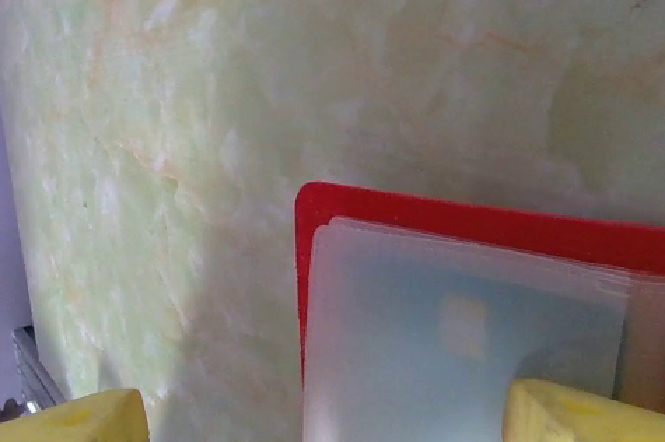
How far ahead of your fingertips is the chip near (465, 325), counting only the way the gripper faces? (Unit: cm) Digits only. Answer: 1.1
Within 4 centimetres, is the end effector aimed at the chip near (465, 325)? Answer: yes
